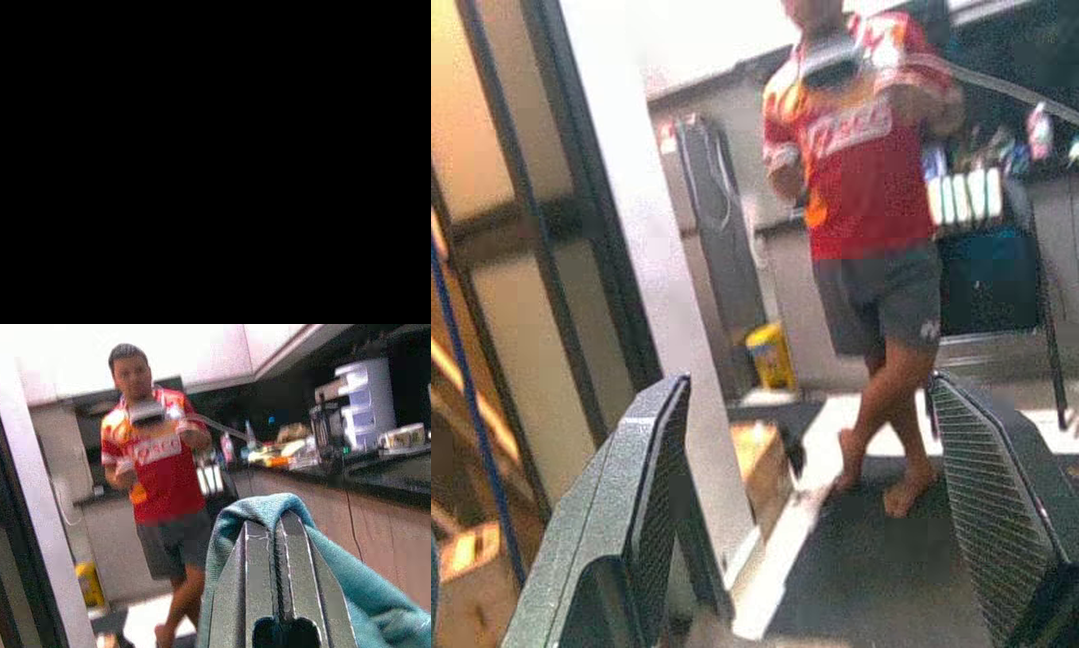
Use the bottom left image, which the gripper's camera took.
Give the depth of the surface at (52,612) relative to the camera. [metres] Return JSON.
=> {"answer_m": 0.875}
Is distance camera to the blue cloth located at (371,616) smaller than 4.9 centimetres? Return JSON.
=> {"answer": false}
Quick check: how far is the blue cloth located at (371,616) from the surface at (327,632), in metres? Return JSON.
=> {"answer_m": 0.038}
